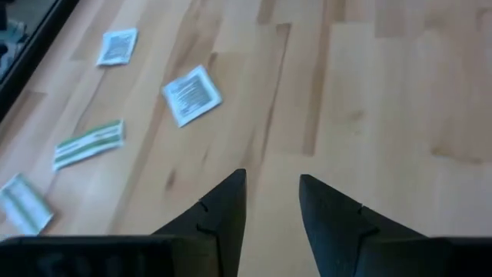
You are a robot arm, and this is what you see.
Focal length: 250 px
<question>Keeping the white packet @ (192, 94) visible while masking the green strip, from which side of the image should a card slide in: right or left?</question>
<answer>left</answer>
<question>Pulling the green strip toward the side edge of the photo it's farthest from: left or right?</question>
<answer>right</answer>
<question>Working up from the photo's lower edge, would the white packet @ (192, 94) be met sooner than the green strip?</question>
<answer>no</answer>
